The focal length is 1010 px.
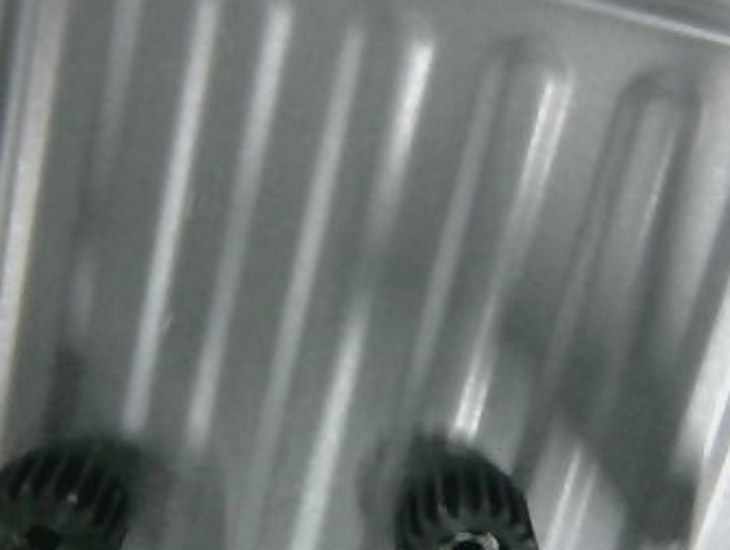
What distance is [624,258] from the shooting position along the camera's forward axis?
150 millimetres

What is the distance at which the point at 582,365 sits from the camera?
0.15 meters

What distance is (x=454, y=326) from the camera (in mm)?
154

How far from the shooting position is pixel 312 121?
0.480ft

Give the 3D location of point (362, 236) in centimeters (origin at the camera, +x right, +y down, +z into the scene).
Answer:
(0.0, -0.6, 15.0)

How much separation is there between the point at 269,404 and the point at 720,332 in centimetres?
7.0

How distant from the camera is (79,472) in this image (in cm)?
15.4

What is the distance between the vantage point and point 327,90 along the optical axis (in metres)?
0.14

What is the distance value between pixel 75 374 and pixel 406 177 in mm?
58

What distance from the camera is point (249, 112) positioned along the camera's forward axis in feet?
0.48

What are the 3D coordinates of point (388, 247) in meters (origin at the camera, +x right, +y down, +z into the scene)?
(0.004, -0.004, 0.151)

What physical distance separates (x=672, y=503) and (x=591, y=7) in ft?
0.26

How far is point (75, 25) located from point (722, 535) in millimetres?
126

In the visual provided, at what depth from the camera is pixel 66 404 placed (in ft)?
0.52

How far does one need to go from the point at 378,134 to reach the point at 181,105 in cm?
2.8

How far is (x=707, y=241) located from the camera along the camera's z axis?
0.490 ft

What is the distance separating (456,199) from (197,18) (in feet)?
0.15

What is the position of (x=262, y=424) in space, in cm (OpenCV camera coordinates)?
(-1.6, 2.3, 15.8)
